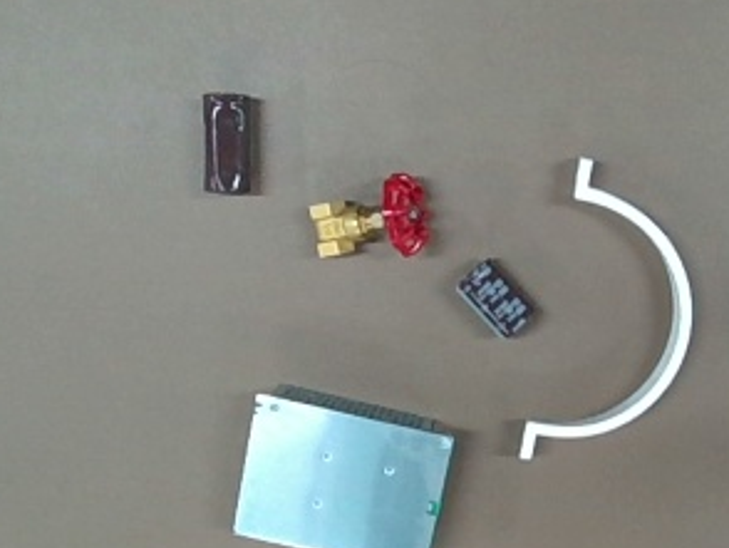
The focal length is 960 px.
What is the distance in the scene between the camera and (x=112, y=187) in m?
0.67

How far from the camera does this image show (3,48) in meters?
0.67

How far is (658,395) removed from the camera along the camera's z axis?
0.60m

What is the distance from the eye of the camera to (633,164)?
2.009 ft

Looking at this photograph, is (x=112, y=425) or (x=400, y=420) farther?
(x=112, y=425)

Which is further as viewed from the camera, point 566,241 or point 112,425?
point 112,425

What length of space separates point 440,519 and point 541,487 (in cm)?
7.4

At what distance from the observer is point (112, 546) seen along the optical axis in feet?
2.28

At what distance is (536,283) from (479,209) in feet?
0.20

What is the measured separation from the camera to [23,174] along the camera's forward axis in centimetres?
67.3

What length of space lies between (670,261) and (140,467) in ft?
1.27

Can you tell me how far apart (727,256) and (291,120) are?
298 mm

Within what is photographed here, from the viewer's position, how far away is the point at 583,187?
1.956 ft

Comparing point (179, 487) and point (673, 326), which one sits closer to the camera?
point (673, 326)

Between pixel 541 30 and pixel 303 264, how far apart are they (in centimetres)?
21.5

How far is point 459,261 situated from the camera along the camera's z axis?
0.64 m

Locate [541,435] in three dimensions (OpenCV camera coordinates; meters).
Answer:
(0.117, 0.106, 0.618)

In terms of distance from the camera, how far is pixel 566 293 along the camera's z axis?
2.058 feet

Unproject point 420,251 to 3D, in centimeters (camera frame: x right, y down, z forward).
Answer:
(3.8, -1.4, 63.9)

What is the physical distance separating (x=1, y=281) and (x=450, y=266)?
306mm

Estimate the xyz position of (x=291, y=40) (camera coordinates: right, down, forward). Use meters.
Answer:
(-0.045, -0.148, 0.637)
